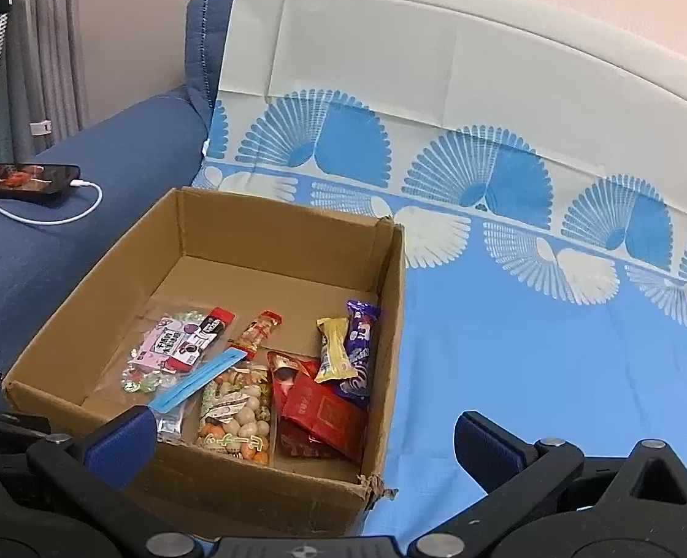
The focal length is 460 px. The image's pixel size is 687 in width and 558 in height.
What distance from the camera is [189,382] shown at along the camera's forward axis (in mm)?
384

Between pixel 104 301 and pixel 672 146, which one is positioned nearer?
pixel 104 301

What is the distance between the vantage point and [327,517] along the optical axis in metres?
0.27

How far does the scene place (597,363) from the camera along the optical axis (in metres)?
0.55

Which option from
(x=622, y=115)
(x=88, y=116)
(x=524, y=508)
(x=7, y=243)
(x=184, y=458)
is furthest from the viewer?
(x=88, y=116)

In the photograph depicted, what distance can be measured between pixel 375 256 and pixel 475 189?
1.033ft

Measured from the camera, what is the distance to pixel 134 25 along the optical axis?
90.3cm

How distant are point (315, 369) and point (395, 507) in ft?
0.50

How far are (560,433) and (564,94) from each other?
56.9 cm

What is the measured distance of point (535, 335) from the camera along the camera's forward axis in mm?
578

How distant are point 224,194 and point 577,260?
596 mm

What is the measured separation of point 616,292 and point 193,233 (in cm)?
67.2

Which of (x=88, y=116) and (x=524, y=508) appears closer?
(x=524, y=508)

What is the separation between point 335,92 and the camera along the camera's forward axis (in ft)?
2.43

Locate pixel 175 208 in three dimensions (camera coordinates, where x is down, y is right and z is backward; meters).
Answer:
(-0.089, -0.205, -0.534)

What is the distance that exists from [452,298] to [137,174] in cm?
47.1

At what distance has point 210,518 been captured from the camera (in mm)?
298

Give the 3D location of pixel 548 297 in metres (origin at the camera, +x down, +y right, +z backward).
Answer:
(0.025, 0.313, -0.651)

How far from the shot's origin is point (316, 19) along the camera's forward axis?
0.71 m

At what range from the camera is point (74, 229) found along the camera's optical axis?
1.458 ft

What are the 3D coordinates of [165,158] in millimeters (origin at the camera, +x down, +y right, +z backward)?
(-189, -270, -653)

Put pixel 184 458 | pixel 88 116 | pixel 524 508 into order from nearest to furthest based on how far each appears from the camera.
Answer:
pixel 524 508
pixel 184 458
pixel 88 116

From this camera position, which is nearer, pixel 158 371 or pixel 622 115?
pixel 158 371
